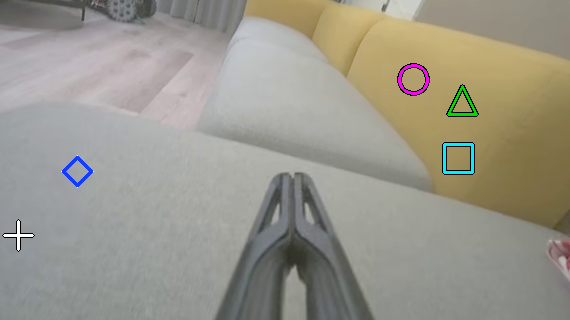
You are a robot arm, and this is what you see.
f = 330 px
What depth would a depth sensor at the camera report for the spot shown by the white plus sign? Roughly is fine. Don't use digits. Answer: ten inches
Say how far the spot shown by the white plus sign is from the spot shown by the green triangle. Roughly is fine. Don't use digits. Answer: thirty-five inches
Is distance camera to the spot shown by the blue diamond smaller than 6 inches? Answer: no
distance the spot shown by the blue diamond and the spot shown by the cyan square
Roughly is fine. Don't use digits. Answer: thirty inches
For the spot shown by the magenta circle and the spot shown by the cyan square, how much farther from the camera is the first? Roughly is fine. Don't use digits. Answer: eleven inches
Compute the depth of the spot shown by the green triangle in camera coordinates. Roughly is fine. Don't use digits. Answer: thirty-two inches
